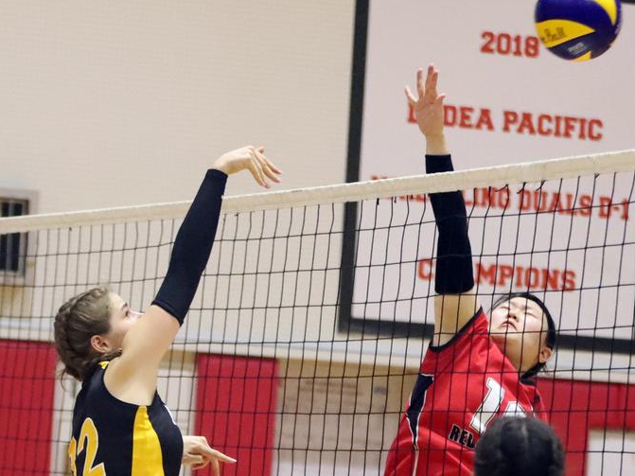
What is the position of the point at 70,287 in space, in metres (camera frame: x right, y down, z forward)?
(-1.47, 0.29, 13.19)

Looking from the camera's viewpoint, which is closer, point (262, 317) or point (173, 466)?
point (173, 466)

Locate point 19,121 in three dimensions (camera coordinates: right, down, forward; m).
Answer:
(-1.81, -0.71, 13.52)

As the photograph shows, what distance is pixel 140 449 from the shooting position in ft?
17.3

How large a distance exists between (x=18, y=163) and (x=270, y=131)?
1.58m

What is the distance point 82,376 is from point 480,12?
885 cm

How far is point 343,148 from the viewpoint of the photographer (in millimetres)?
13860

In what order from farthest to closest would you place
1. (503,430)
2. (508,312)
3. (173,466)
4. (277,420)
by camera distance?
(277,420)
(508,312)
(173,466)
(503,430)

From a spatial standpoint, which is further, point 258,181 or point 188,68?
point 188,68

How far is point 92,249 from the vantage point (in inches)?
526

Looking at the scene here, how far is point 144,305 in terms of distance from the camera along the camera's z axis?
1324 centimetres

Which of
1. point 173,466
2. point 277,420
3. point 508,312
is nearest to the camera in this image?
point 173,466

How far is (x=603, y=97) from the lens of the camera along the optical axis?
14.3m

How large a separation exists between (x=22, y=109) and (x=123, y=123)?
62cm

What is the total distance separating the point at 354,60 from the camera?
45.9ft

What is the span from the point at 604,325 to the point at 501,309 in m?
7.35

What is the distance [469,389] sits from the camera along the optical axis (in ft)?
20.0

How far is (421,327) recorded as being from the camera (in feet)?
44.0

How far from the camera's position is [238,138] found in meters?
13.8

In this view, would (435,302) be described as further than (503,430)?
Yes

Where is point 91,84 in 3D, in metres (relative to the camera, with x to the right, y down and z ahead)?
(-1.39, -0.94, 13.66)

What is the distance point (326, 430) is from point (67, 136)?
239 centimetres

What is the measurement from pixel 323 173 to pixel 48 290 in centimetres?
186
